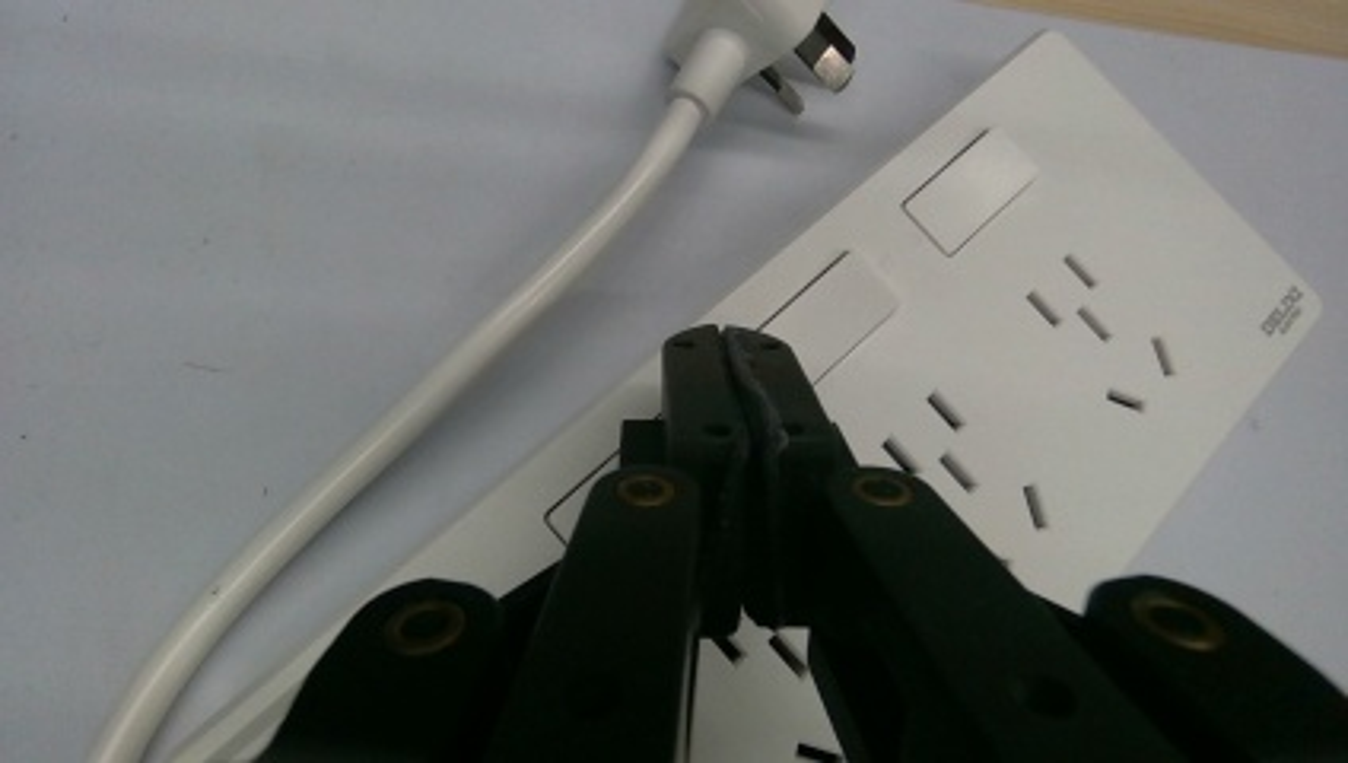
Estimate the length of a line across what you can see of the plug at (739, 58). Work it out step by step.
Physical size ≈ 4.0 cm
Endpoints: (672, 58), (853, 58)
Apparent size = 853 − 672 = 181 px
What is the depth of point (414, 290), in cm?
13.8
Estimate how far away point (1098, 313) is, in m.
0.134
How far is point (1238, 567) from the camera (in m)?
0.154
